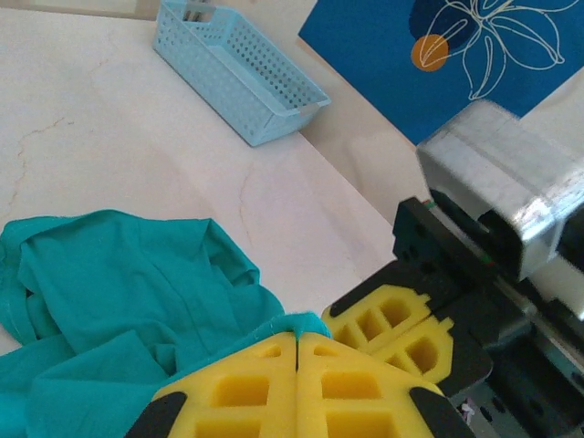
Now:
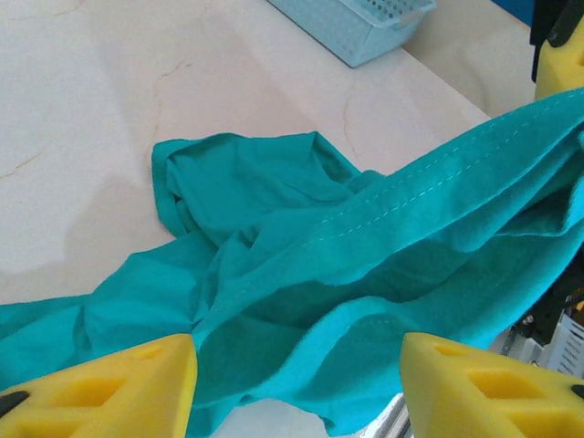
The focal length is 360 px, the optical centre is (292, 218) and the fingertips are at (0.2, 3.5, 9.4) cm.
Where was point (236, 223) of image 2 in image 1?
[108, 324]
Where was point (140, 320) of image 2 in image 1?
out of view
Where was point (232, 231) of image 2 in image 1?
[101, 336]
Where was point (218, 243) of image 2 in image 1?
[80, 352]
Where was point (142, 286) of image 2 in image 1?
out of view
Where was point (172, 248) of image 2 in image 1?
[12, 360]
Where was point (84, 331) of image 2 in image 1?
out of view
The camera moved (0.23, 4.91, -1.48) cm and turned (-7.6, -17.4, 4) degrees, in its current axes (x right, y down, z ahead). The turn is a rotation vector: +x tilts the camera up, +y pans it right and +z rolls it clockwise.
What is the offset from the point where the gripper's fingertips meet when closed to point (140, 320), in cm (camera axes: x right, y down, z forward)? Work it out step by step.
Same point in image 1: out of view, so can't triangulate
Depth: about 28.5 cm
Right of the camera: about -12.2 cm
Down from the camera: about 8.2 cm
Offset = (right, down, depth) - fingertips = (-12.2, 8.2, 28.5) - (0.2, 3.5, 9.4) = (-12.4, 4.7, 19.1) cm
Between the fingers? no
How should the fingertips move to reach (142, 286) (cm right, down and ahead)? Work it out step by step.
Same point in image 1: out of view, so can't triangulate
Depth: about 28.9 cm
Right of the camera = (x - centre x) * depth / focal length = (142 - 292) * 28.9 / 360 = -12.0 cm
Down from the camera = (y - centre y) * depth / focal length = (286 - 218) * 28.9 / 360 = 5.5 cm
Offset = (right, down, depth) - fingertips = (-12.0, 5.5, 28.9) - (0.2, 3.5, 9.4) = (-12.2, 2.0, 19.5) cm
Between the fingers? no
